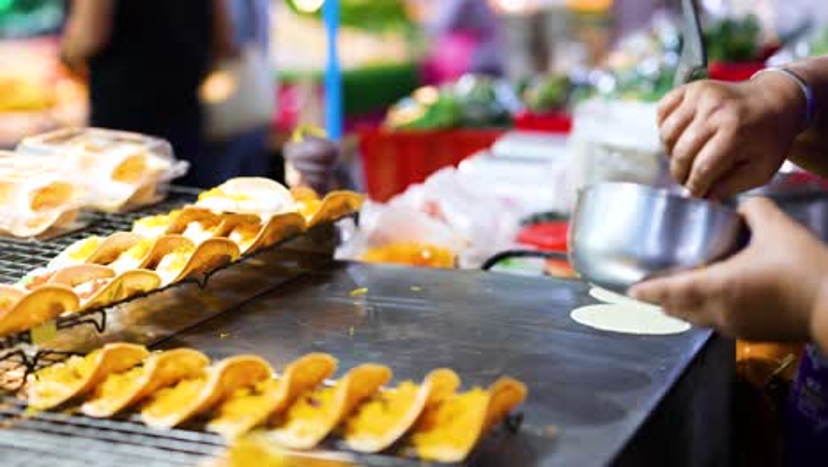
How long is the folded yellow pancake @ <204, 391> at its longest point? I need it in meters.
It comes to about 0.102 m.
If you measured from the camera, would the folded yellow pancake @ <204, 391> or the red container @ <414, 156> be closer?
I'd say the folded yellow pancake.
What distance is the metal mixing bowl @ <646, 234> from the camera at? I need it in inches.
Approximately 47.1 in.
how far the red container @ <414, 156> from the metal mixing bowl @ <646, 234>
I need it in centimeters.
My estimate is 175.3 cm.
